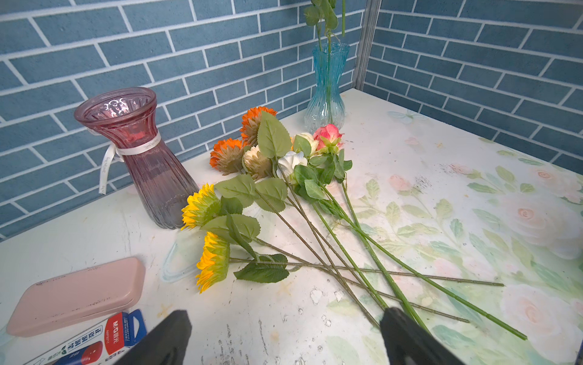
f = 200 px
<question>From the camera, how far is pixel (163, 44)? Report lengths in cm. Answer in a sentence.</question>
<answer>From where the picture was taken, pixel (163, 44) is about 41 cm away.</answer>
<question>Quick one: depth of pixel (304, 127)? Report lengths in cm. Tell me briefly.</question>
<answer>Pixel (304, 127) appears at a camera distance of 62 cm.</answer>
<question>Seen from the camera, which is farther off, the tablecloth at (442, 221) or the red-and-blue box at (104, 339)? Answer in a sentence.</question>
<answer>Depth comparison of the tablecloth at (442, 221) and the red-and-blue box at (104, 339): the farther is the tablecloth.</answer>
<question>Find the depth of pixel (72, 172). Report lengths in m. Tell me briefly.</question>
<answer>Pixel (72, 172) lies at roughly 0.43 m from the camera.</answer>
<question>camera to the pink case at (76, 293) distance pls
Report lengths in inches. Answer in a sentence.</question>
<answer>The distance from the camera to the pink case at (76, 293) is 12 in.</answer>
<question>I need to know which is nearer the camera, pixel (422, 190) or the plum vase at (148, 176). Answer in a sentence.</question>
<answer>Of pixel (422, 190) and the plum vase at (148, 176), the camera is closer to the plum vase at (148, 176).</answer>
